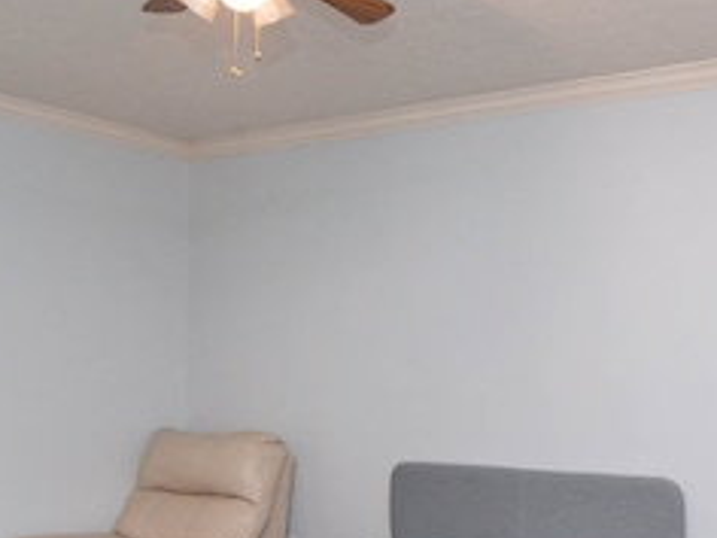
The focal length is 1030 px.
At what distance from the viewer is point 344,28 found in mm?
3913

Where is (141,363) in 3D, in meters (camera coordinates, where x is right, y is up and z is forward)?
(-1.14, -0.52, 5.70)

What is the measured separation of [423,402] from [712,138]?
5.94 ft

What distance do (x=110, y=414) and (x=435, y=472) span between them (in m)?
1.83

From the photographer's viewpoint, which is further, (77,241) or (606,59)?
(77,241)

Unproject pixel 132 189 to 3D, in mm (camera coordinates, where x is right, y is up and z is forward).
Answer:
(-1166, 401, 5722)

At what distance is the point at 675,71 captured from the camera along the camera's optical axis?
4.12 metres

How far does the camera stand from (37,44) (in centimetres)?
426

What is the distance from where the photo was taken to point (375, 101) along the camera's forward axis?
489 cm

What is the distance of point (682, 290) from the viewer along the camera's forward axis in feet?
13.4

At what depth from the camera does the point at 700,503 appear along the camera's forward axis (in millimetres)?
3948

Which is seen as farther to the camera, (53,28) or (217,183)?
(217,183)

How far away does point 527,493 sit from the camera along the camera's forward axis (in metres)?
4.36

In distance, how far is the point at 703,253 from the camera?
13.3 ft

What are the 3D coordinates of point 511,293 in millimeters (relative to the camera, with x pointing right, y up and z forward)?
(702, -113, 4601)

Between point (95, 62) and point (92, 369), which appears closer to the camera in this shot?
point (95, 62)

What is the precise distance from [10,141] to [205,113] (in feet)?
2.95

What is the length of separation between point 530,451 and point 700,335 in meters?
0.94

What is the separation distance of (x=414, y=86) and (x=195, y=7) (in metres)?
1.96

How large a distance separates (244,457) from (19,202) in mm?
1609

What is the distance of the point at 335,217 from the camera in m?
5.32
